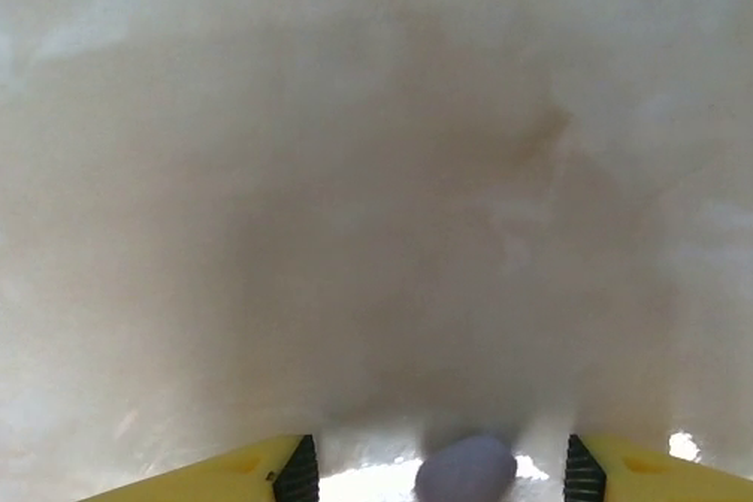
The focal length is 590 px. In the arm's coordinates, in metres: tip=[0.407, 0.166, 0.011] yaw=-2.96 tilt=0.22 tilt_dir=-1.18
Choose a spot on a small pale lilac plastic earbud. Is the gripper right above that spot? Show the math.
Small pale lilac plastic earbud: at (463, 481)
Spot straight below the gripper: (443, 464)
Error right in the image ≈ 0.004 m
Error up in the image ≈ -0.003 m
Image right, in the arm's axes = (cos(yaw), sin(yaw)) = (cos(-2.96), sin(-2.96)) = (-0.984, -0.181)
Image up, in the arm's axes = (-sin(yaw), cos(yaw)) = (0.181, -0.984)
Move = error right × image right + error up × image up = 0.004 × (-0.984, -0.181) + (-0.003) × (0.181, -0.984) = (-0.004, 0.002) m
Target = tip + move = (0.407, 0.166) + (-0.004, 0.002) = (0.403, 0.168) m
Distance to move = √((-0.004)² + 0.002²) = 0.004 m
Lined up (within 0.02 m)? 0.004 < 0.02, so yes
